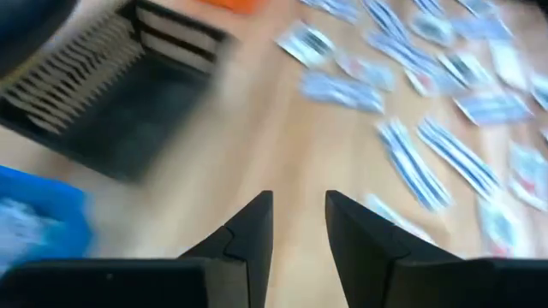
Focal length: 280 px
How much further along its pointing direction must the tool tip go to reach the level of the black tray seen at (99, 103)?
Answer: Around 16.4 cm to go.
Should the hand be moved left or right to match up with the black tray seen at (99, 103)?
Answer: For the black tray seen at (99, 103), it's left.
